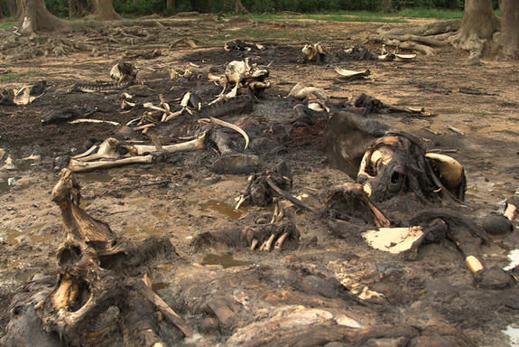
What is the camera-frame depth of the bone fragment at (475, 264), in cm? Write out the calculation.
Opposite edges: (468, 255), (479, 272)
Actual size parallel to the image plane ≈ 12.4 cm
Size in the image = sqrt((479 - 468)^2 + (272 - 255)^2) = 20 px
Focal length ≈ 480 px
Depth = focal length * actual size / size in the image = 480 * 12.4 / 20 = 297.6 cm
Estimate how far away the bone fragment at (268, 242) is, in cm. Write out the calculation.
Opposite edges: (272, 234), (265, 251)
Actual size parallel to the image plane ≈ 13.5 cm
Size in the image = sqrt((272 - 265)^2 + (251 - 234)^2) = 18 px
Depth = focal length * actual size / size in the image = 480 * 13.5 / 18 = 360.0 cm
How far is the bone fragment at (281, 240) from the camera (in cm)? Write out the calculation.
Opposite edges: (285, 232), (275, 249)
Actual size parallel to the image plane ≈ 14.4 cm
Size in the image = sqrt((285 - 275)^2 + (249 - 232)^2) = 20 px
Depth = focal length * actual size / size in the image = 480 * 14.4 / 20 = 345.6 cm
